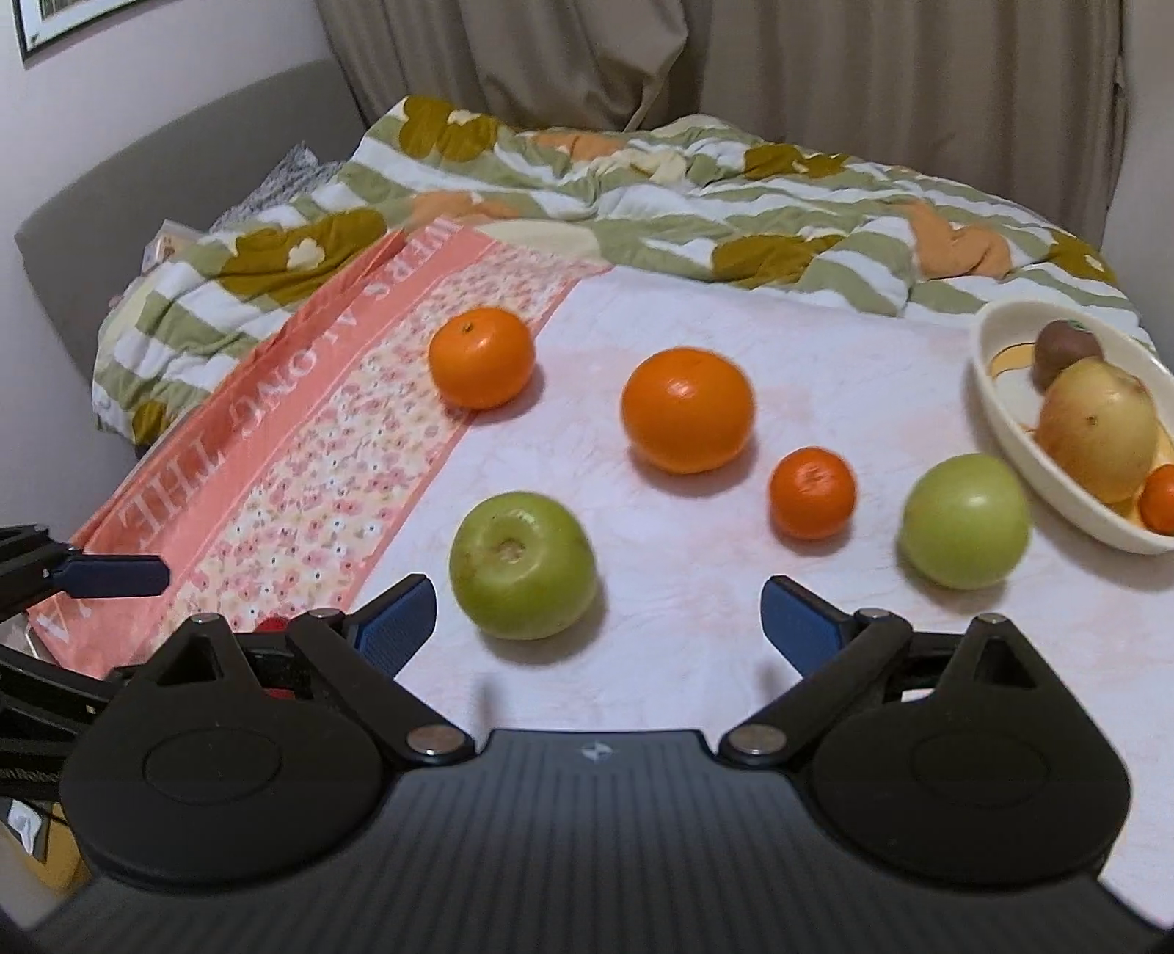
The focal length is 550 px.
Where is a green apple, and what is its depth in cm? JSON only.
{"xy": [522, 564], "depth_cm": 17.4}
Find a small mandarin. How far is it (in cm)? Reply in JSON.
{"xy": [811, 492], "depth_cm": 19.8}
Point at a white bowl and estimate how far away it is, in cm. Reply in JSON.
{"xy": [1015, 429], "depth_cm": 19.4}
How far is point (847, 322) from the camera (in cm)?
31.2
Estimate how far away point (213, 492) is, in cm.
27.2
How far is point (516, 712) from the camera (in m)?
0.180
